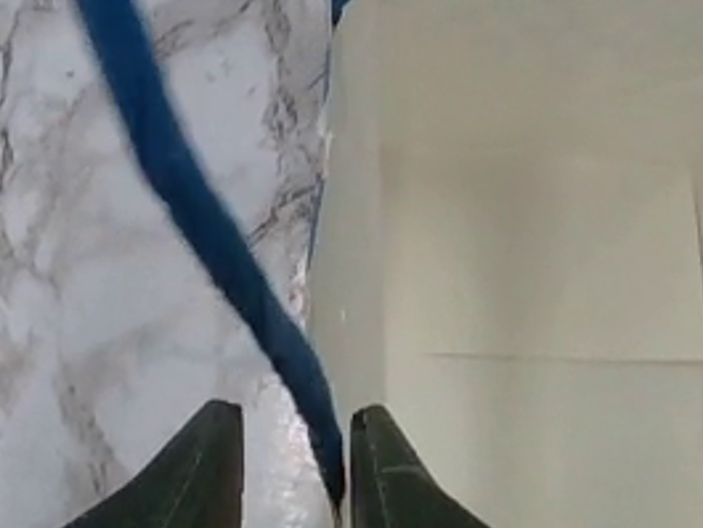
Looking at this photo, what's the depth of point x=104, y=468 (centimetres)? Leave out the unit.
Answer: 40.5
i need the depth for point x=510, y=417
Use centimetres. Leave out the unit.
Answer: 41.5
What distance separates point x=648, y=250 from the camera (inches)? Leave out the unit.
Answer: 17.3
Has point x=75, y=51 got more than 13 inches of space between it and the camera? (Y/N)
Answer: Y
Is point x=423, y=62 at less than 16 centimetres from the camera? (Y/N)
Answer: N
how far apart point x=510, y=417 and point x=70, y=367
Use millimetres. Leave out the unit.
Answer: 179
